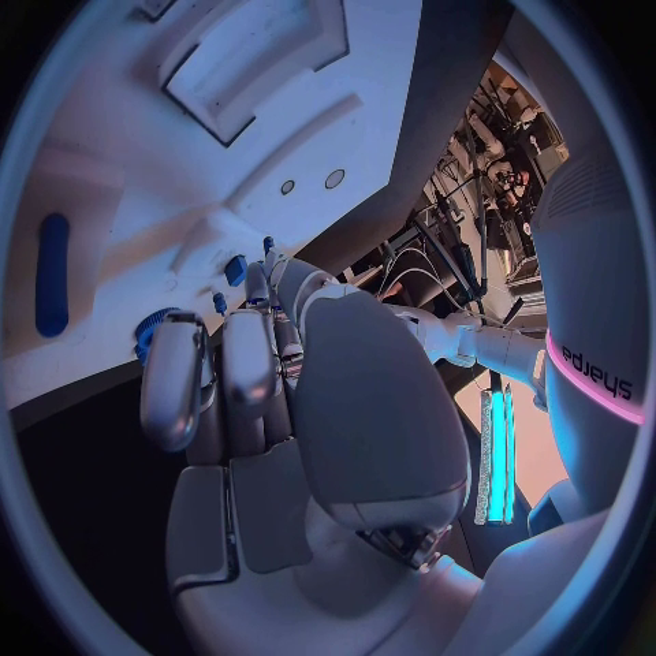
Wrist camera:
Identify whichever of pixel (224,157) and pixel (340,159) lies farther from the camera. -> pixel (340,159)
What distance is there between pixel (284,126) and pixel (198,182)? -> 5.7 cm
Tell me which of pixel (409,142) and pixel (189,219) sits nearer to the lens. -> pixel (189,219)
